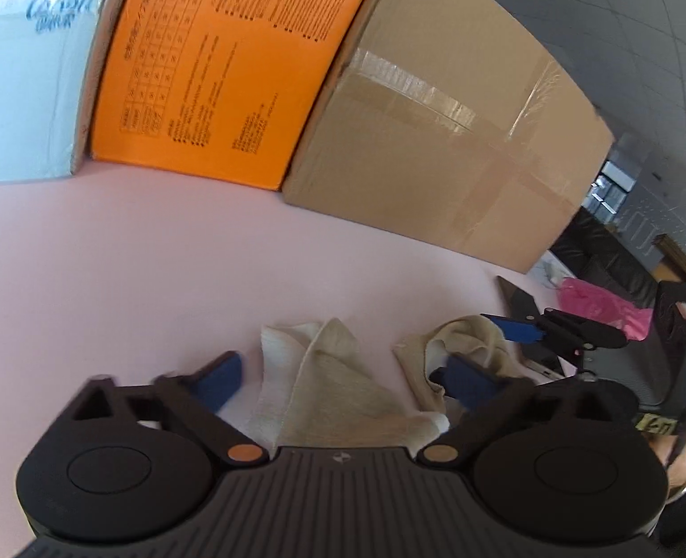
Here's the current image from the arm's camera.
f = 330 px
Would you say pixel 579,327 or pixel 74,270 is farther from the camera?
Pixel 579,327.
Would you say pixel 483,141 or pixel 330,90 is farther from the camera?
Pixel 483,141.
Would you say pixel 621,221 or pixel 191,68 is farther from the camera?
Pixel 621,221.
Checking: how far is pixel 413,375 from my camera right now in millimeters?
199 millimetres.
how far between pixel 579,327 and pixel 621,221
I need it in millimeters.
6735 millimetres.
